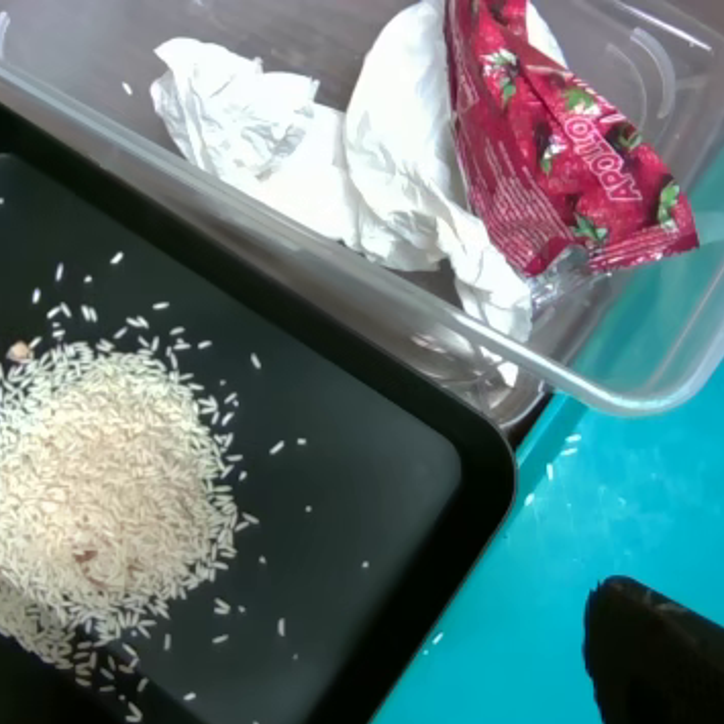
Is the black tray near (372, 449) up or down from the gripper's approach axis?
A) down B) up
A
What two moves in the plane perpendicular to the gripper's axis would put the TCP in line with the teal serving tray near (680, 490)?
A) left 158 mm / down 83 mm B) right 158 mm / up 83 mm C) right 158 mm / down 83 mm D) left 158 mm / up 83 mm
C
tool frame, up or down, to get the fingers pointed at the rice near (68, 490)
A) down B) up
A
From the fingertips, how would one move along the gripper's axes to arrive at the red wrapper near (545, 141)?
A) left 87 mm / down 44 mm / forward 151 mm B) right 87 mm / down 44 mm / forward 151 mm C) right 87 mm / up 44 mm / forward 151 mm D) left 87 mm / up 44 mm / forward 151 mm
C
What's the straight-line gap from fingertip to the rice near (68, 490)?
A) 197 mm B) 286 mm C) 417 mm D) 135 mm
A
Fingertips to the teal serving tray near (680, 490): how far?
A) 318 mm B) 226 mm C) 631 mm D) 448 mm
B
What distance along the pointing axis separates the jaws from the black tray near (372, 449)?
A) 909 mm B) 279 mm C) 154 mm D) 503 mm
C
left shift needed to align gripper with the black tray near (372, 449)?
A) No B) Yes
A
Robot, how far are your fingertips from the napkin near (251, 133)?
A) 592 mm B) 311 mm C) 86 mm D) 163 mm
D
